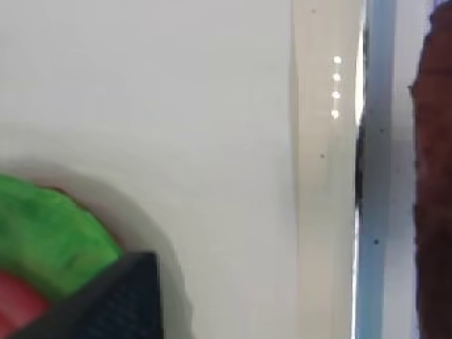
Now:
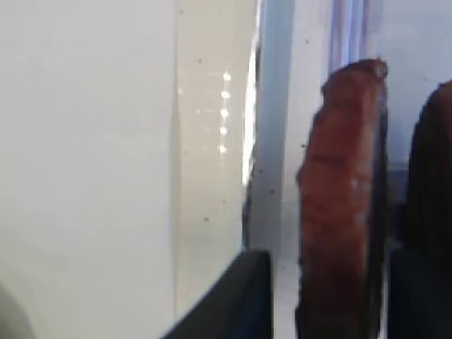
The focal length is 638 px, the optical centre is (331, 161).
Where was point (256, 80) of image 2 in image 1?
[364, 27]
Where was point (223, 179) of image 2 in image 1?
[336, 121]
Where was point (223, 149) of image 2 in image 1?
[336, 93]
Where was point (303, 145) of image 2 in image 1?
[409, 87]
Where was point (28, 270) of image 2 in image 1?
[171, 204]
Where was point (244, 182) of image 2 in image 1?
[355, 123]
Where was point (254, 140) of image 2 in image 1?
[364, 83]
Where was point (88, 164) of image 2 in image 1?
[218, 110]
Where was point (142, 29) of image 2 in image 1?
out of view
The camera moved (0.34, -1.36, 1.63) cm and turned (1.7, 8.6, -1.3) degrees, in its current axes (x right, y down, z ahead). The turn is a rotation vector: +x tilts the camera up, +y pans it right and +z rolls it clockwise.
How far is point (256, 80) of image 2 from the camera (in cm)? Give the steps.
Same point in image 1: (364, 27)
Lens distortion: small
Without the rotation = (364, 27) rotated by (-1.7, -8.6, 1.3) degrees = (271, 46)
Disparity in y = 46 − 80 = -34 px
Pixels from centre = 46 − 161 = -115 px
Depth = (focal length × move down − pixels from centre × move ahead) ÷ disparity = (638 × (-1.36) − (-115) × 1.63) ÷ (-34) = (-867.68 − (-187.45)) ÷ (-34) = -680.23 ÷ (-34) = 20.0 cm
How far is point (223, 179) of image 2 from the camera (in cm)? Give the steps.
Same point in image 1: (336, 121)
Lens distortion: small
Without the rotation = (336, 121) rotated by (-1.7, -8.6, 1.3) degrees = (240, 139)
Disparity in y = 139 − 179 = -40 px
Pixels from centre = 139 − 161 = -22 px
Depth = (focal length × move down − pixels from centre × move ahead) ÷ disparity = (638 × (-1.36) − (-22) × 1.63) ÷ (-40) = (-867.68 − (-35.86)) ÷ (-40) = -831.82 ÷ (-40) = 20.8 cm
